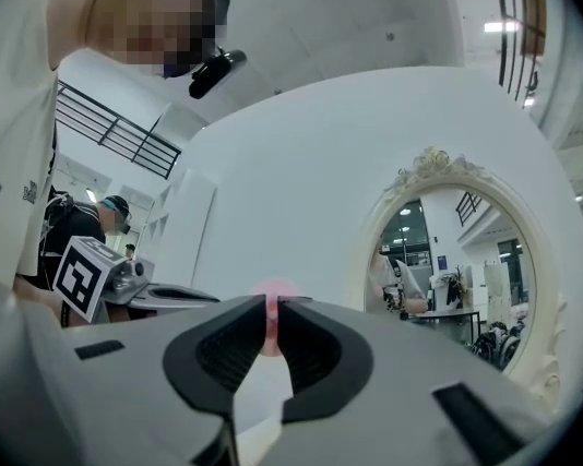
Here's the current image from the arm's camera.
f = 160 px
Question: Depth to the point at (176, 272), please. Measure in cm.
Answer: 84.9 cm

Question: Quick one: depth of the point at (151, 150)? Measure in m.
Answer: 2.538 m

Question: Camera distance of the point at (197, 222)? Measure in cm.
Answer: 98.2 cm

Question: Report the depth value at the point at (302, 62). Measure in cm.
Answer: 268.9 cm

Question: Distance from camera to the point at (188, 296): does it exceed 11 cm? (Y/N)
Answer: Y

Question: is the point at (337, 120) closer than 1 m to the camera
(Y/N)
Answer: Y

